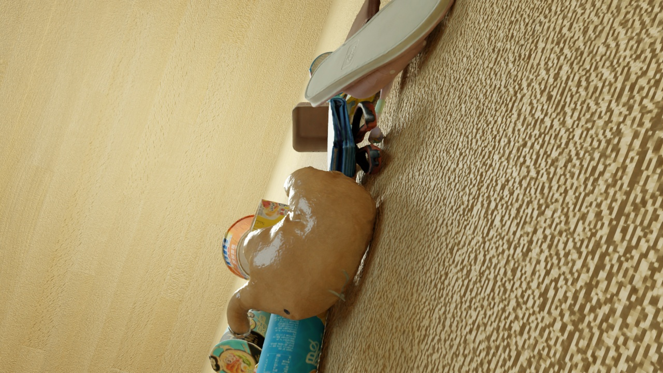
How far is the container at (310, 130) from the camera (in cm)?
95.1
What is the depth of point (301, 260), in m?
0.49
